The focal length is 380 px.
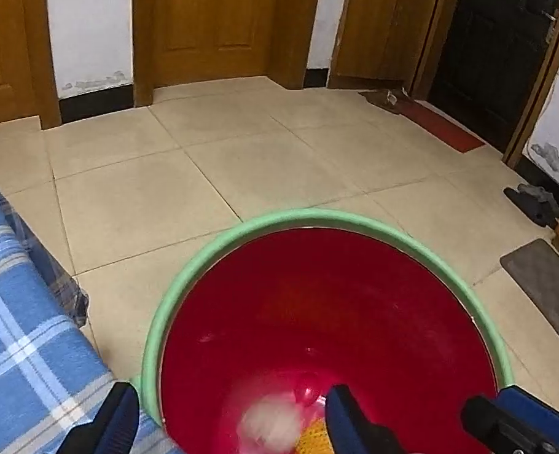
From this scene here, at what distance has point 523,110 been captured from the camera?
1.922m

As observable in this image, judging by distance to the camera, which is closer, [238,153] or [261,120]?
[238,153]

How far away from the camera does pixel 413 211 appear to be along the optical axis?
4.427 ft

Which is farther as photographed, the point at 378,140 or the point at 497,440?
the point at 378,140

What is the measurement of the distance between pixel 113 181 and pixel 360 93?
1706mm

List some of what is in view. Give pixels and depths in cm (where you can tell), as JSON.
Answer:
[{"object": "paper wad", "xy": [272, 426]}, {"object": "red bin", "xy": [363, 221], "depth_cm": 28.6}]

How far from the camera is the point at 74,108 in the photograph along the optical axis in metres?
1.481

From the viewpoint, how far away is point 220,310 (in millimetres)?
284

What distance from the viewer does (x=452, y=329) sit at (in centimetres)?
26.6

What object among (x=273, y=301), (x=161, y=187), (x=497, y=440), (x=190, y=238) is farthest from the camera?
(x=161, y=187)

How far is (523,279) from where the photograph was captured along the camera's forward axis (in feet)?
3.855

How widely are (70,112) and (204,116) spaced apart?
0.620 m

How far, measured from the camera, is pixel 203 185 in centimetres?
124.1

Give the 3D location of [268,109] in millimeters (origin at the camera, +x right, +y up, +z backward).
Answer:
(-46, 586, -1823)

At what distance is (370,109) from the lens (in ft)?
6.915

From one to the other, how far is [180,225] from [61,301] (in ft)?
2.119

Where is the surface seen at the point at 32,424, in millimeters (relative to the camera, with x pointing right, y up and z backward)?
(-110, -85, -124)

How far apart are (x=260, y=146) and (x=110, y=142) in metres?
0.603
